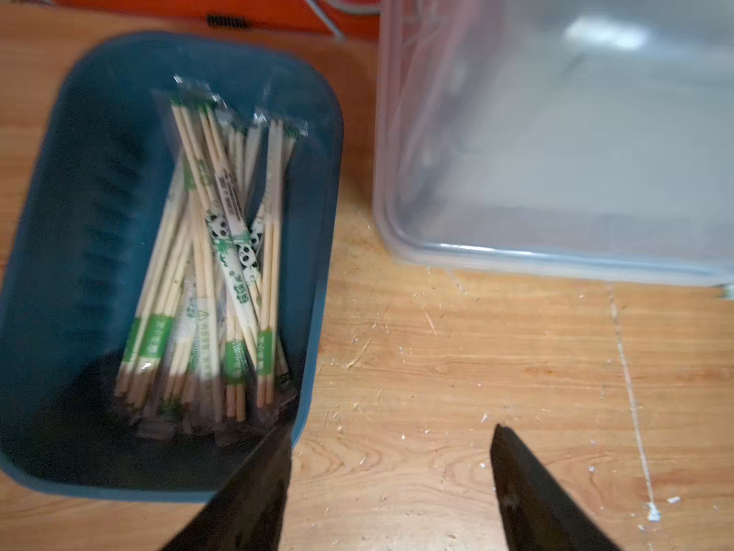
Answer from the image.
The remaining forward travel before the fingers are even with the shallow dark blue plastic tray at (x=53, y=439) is 5.0 cm.
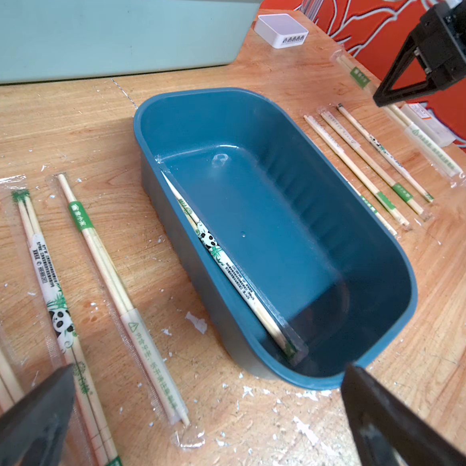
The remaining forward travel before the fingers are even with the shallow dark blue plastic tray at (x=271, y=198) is 21.4 cm.
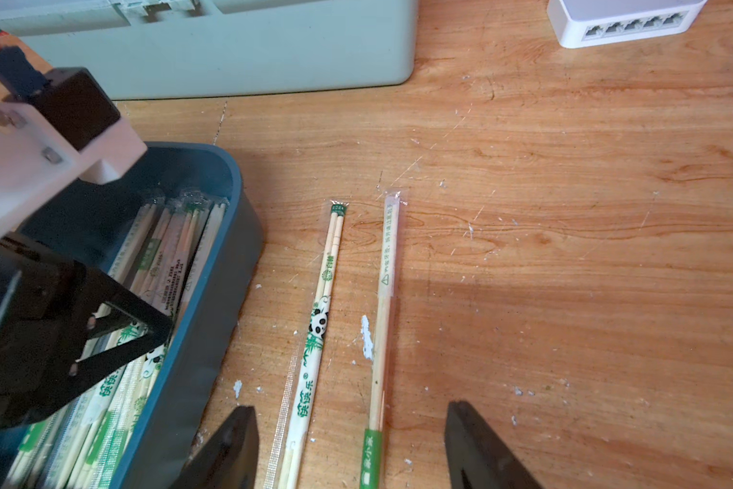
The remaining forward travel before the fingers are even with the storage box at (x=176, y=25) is 27.1 cm.
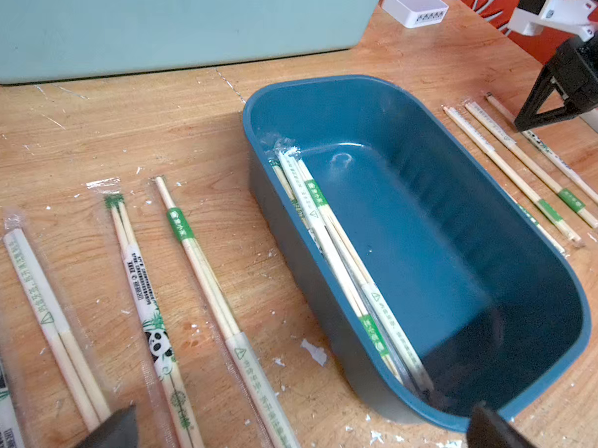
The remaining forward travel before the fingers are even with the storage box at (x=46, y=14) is 22.2 cm.
